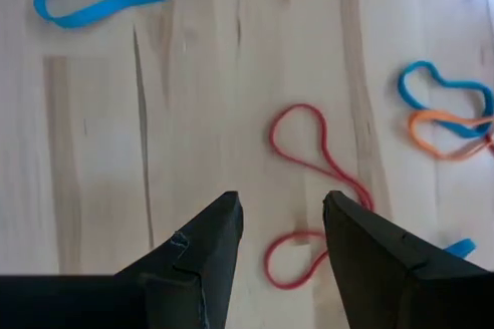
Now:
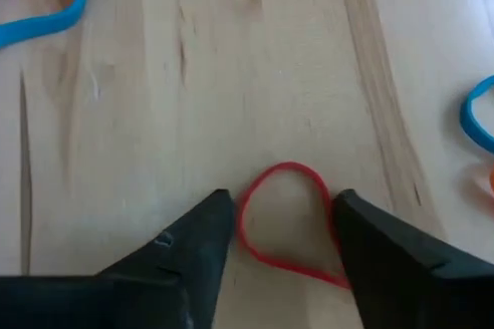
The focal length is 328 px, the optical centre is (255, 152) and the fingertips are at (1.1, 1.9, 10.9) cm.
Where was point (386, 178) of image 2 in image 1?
[352, 115]
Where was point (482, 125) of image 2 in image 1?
[408, 90]
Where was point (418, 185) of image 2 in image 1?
[369, 121]
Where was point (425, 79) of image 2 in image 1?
[382, 62]
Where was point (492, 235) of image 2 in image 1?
[404, 153]
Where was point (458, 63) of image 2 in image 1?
[401, 53]
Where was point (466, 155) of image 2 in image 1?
[397, 107]
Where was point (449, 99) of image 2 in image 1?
[392, 73]
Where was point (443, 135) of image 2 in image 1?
[386, 95]
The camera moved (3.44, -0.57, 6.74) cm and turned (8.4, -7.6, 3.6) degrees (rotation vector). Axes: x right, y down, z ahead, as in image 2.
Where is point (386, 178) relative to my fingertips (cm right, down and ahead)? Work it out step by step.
Match in image 1: (352, 115)
Lens distortion: small
Corrected for the turn = (352, 115) rotated by (-8.4, 7.6, -3.6) degrees = (400, 155)
Shift in y = 155 − 178 = -23 px
Pixels from centre = 155 − 152 = 3 px
Depth = (focal length × move down − pixels from centre × move ahead) ÷ shift = (328 × (-0.57) − 3 × 6.74) ÷ (-23) = (-186.96 − 20.22) ÷ (-23) = -207.18 ÷ (-23) = 9.0 cm
Right of the camera = (x − centre x) × depth ÷ focal length = (386 − 255) × 9.0 ÷ 328 = 3.6 cm
Down from the camera = (y − centre y) × depth ÷ focal length = (178 − 152) × 9.0 ÷ 328 = 0.7 cm
From the fingertips = (right, down, depth) − fingertips = (3.6, 0.7, 9.0) − (1.1, 1.9, 10.9) = (2.5, -1.2, -1.9) cm
Between the fingers? maybe
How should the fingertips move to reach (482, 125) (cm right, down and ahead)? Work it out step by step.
Match in image 1: (408, 90)
Lens distortion: small
Corrected for the turn = (408, 90) rotated by (-8.4, 7.6, -3.6) degrees = (458, 125)
Shift in x = 458 − 482 = -24 px
Pixels from centre = 458 − 255 = 203 px
Depth = (focal length × move right − pixels from centre × move ahead) ÷ shift = (328 × 3.44 − 203 × 6.74) ÷ (-24) = (1128.32 − 1368.22) ÷ (-24) = -239.9 ÷ (-24) = 10.0 cm
Right of the camera = (x − centre x) × depth ÷ focal length = (482 − 255) × 10.0 ÷ 328 = 6.9 cm
Down from the camera = (y − centre y) × depth ÷ focal length = (125 − 152) × 10.0 ÷ 328 = -0.8 cm
From the fingertips = (right, down, depth) − fingertips = (6.9, -0.8, 10.0) − (1.1, 1.9, 10.9) = (5.8, -2.7, -0.9) cm
Between the fingers? no
